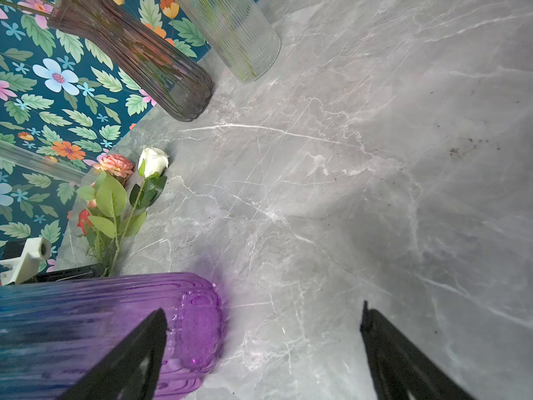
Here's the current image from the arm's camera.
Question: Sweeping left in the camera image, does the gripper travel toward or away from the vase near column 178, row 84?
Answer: toward

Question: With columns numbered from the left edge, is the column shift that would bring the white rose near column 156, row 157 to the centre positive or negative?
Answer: positive

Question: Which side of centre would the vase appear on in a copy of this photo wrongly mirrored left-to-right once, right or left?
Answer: right

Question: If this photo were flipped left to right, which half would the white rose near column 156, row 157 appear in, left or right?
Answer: right

